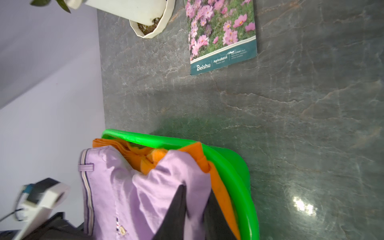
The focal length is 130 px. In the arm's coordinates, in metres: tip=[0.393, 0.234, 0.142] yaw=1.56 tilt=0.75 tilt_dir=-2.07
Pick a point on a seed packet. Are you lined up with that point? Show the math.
Seed packet: pixel (222, 35)
Where the gripper would land if lowered straight down: (249, 146)
Offset right in the picture ≈ -0.044 m
Offset up in the picture ≈ 0.147 m
Picture right, in the arm's axes = (cos(yaw), sin(yaw)) = (cos(1.56), sin(1.56)) = (0.011, 1.000)
Picture up, in the arm's axes = (-sin(yaw), cos(yaw)) = (-1.000, 0.011)
Move = offset right · picture right + offset up · picture up = -0.044 · (0.011, 1.000) + 0.147 · (-1.000, 0.011) = (-0.147, -0.042) m
Target = tip + move = (0.393, 0.234) + (-0.147, -0.042) = (0.246, 0.192) m
Distance to move = √((-0.147)² + (-0.042)²) = 0.153 m
Lined up (within 0.02 m)? 0.153 ≥ 0.02, so no
